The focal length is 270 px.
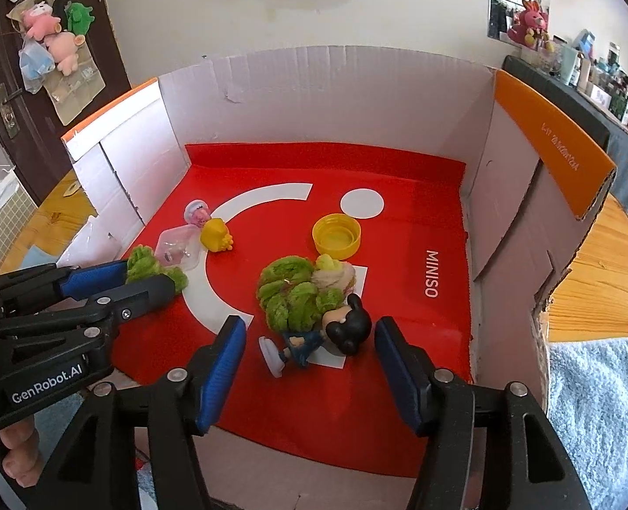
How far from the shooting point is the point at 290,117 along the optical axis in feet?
0.636

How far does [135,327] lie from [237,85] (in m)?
0.196

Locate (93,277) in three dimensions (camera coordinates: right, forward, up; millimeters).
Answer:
(-133, 122, -14)

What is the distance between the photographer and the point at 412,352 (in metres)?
0.088

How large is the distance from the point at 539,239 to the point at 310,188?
0.547ft

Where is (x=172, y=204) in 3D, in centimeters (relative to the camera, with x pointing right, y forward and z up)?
(-13.0, 22.2, 4.6)

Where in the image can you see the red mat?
(403, 321)

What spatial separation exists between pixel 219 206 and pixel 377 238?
0.128 metres

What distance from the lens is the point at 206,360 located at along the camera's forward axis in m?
0.081

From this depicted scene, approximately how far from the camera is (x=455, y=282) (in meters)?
0.145

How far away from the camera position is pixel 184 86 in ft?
0.604

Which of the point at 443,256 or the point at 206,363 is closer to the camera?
the point at 206,363

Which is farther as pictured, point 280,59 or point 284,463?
point 280,59

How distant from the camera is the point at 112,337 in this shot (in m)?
0.085

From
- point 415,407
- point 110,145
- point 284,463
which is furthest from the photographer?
point 110,145

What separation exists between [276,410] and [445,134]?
20.1 centimetres

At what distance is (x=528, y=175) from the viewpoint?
9.3 cm

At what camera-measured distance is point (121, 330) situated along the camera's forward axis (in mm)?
140
